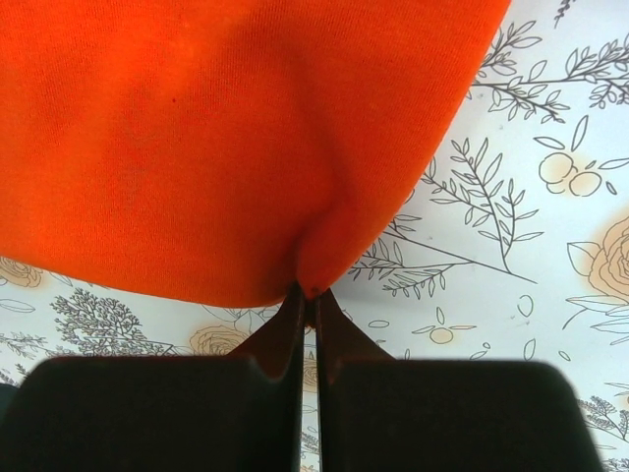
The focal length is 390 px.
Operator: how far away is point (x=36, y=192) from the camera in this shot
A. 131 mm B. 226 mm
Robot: A
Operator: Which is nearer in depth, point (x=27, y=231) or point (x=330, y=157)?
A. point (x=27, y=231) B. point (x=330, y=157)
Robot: B
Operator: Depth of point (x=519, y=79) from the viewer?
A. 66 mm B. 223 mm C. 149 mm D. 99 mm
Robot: D
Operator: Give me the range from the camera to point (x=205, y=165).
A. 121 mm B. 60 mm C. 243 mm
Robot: A
